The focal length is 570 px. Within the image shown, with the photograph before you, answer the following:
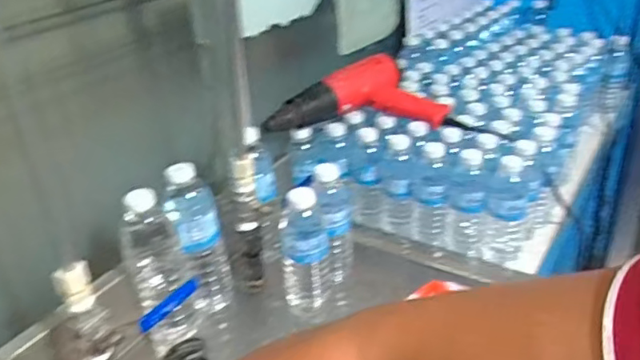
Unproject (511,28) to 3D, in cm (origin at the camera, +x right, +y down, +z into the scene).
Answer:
(45.3, -35.8, 135.7)

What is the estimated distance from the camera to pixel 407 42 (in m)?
1.230

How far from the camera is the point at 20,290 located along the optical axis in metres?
0.824

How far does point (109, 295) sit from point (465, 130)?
1.889 feet

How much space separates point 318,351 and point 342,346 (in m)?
0.013

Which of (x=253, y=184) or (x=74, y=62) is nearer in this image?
(x=253, y=184)

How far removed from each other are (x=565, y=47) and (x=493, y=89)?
279 millimetres

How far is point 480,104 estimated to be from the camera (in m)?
0.991

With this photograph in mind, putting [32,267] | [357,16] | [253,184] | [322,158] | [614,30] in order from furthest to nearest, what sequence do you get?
[614,30]
[357,16]
[322,158]
[32,267]
[253,184]

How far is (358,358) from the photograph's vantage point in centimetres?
29.8

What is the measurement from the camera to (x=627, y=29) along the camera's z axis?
143.5 centimetres

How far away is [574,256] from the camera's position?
1.654m

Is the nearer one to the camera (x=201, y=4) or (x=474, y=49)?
(x=201, y=4)

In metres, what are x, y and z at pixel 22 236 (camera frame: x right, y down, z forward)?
(-0.434, 0.082, 0.837)

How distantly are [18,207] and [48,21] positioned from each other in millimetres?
278

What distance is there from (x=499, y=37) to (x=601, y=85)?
24.2 centimetres

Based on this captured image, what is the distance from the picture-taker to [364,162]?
944 millimetres

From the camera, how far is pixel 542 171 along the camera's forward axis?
871mm

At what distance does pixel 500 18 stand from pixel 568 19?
6.65 inches

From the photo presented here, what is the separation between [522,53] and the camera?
121.8cm

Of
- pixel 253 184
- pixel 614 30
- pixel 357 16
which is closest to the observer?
pixel 253 184

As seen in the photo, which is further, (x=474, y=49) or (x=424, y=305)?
(x=474, y=49)

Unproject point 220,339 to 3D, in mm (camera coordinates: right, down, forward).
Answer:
(-128, 206, 740)
